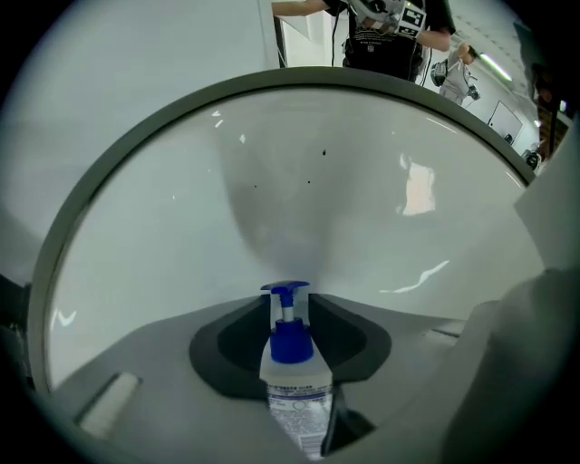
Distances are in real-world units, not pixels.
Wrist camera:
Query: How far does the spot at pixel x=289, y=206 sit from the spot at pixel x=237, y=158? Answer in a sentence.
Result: The real-world distance between the spot at pixel x=237, y=158 and the spot at pixel x=289, y=206 is approximately 4.7 centimetres.
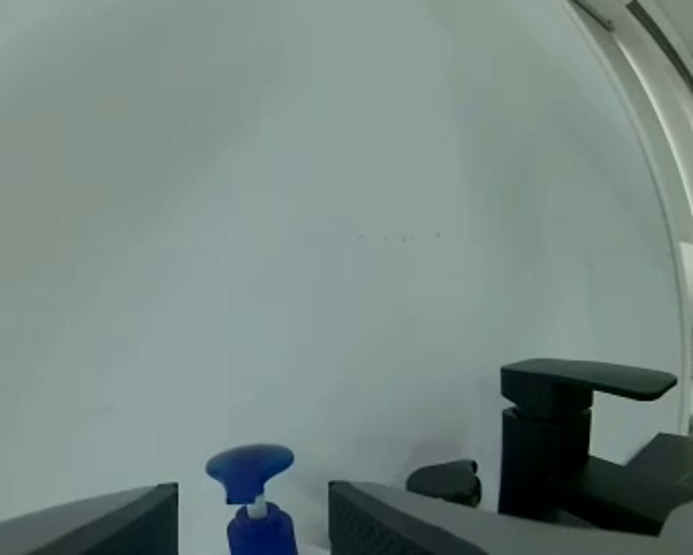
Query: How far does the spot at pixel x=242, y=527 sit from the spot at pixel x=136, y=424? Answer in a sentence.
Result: The real-world distance between the spot at pixel x=136, y=424 and the spot at pixel x=242, y=527 is approximately 8.9 centimetres.
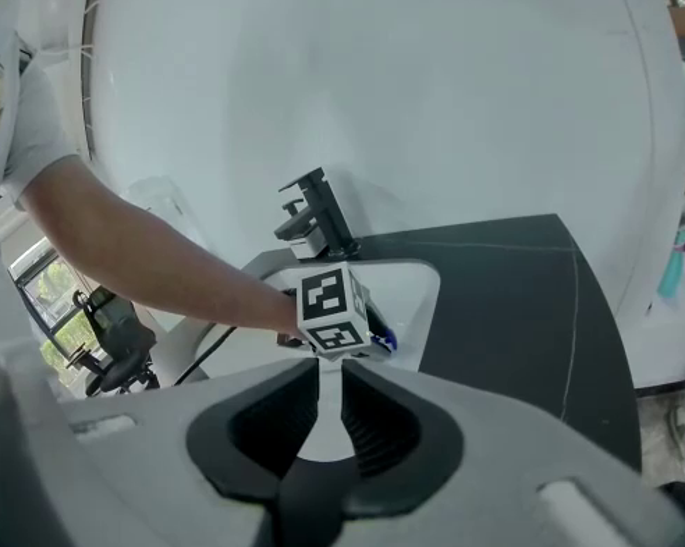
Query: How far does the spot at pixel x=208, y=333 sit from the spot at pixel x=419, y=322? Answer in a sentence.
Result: The real-world distance between the spot at pixel x=419, y=322 and the spot at pixel x=208, y=333 is approximately 43.3 centimetres.
